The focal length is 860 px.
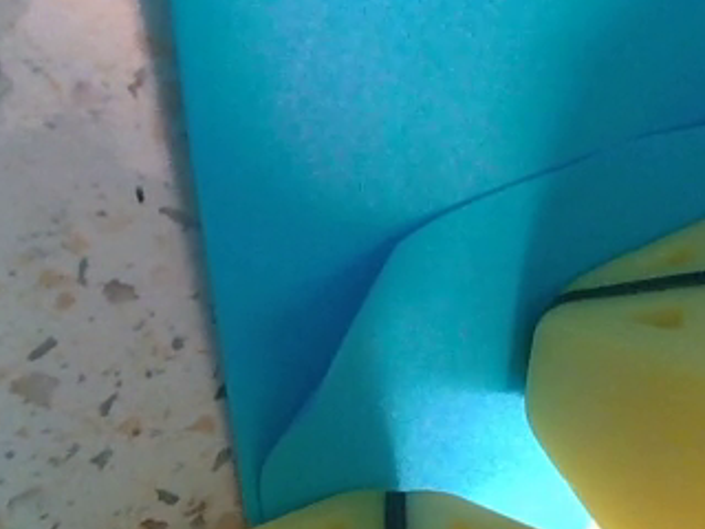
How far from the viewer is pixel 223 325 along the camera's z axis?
0.249 ft

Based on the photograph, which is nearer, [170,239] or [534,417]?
[170,239]

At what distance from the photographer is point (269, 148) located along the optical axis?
0.235 ft

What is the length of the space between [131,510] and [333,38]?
0.045 m

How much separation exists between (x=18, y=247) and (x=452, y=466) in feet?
0.174

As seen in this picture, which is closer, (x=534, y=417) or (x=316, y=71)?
(x=316, y=71)

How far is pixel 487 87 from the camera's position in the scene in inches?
3.18

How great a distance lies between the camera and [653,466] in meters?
0.080

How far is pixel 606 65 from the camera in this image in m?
0.087

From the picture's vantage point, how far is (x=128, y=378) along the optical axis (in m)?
0.074

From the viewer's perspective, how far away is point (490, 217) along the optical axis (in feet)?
0.283

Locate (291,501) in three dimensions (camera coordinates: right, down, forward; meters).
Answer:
(-0.006, 0.023, 0.087)

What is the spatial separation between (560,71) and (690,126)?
22 mm

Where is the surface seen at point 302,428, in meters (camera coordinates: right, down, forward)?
(-0.005, 0.016, 0.084)

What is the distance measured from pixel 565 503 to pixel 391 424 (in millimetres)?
33

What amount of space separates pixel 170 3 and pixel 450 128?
29 millimetres

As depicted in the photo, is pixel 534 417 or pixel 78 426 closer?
pixel 78 426

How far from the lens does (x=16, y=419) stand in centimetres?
7.1

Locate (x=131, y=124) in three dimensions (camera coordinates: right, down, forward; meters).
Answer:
(-0.017, -0.011, 0.066)

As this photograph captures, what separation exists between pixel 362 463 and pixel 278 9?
47 mm

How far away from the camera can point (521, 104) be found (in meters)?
0.083
